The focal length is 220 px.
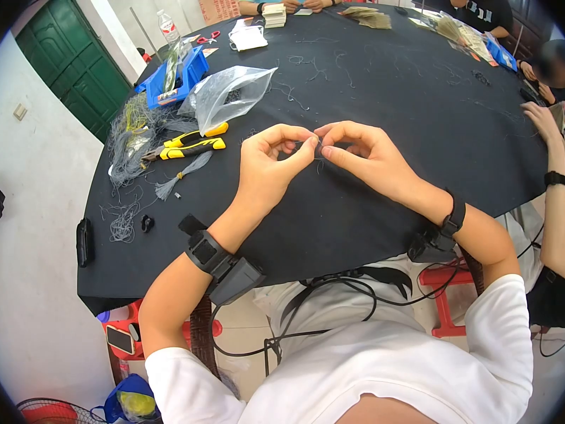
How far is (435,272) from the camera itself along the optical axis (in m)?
0.80

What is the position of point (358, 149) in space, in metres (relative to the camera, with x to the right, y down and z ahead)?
(0.101, -0.085, 0.269)

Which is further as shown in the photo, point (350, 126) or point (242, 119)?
point (242, 119)

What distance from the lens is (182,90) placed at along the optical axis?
15.55 inches

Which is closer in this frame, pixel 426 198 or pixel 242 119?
pixel 426 198

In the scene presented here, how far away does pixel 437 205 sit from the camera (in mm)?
196

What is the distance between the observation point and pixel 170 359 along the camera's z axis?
179 mm

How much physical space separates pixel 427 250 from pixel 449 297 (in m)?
0.95

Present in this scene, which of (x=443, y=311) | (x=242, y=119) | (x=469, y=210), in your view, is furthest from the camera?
(x=443, y=311)

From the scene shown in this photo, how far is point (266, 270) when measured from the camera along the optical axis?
0.879ft

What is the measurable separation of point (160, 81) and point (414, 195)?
60.2 cm

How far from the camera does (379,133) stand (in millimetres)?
201

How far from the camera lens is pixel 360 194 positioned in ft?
0.89

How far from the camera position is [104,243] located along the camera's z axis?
0.32m

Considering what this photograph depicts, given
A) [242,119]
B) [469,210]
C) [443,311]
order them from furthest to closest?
[443,311]
[242,119]
[469,210]

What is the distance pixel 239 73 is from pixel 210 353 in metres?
0.46

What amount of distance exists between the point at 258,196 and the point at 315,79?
1.079 ft

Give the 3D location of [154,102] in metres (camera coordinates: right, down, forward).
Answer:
(-0.315, -0.269, 0.411)

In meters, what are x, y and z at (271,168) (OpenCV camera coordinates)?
(-0.011, -0.044, 0.214)

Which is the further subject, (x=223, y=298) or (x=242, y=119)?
(x=242, y=119)

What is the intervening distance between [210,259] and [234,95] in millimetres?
347

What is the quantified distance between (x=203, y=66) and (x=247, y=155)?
439 millimetres

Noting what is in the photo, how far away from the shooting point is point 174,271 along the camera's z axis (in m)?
0.21
